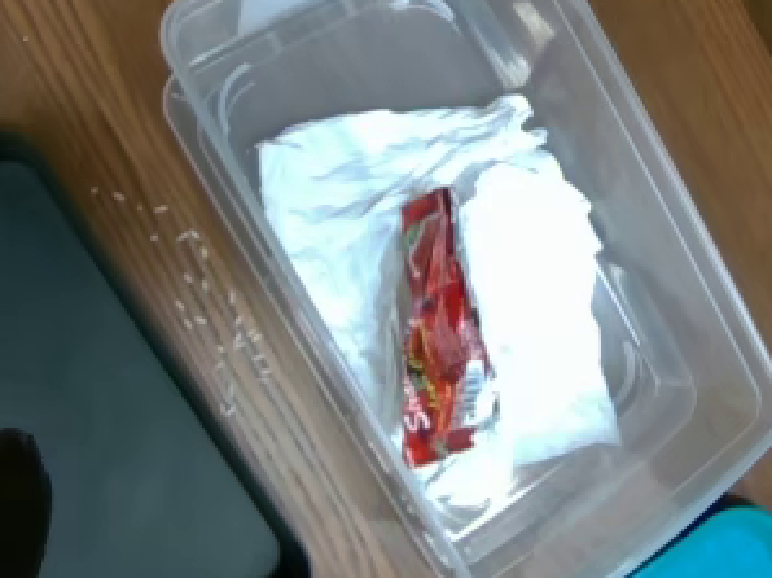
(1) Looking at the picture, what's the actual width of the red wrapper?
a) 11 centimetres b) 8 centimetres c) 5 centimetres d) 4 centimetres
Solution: d
